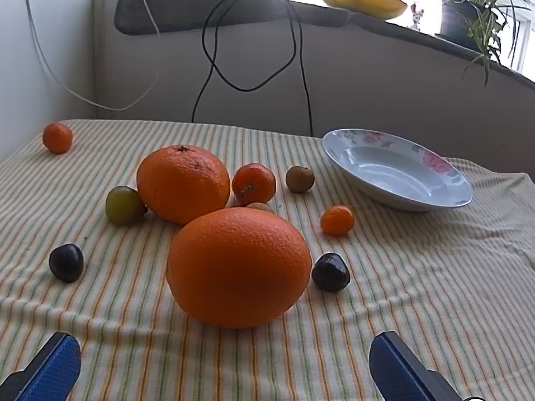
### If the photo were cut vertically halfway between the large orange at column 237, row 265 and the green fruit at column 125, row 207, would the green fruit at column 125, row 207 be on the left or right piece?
Left.

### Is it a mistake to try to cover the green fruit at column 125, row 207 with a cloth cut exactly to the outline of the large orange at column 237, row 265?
No.

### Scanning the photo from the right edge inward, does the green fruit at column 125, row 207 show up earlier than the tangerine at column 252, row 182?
No.

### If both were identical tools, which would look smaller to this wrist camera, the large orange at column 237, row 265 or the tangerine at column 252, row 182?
The tangerine.

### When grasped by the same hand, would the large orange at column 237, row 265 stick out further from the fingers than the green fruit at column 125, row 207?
Yes.

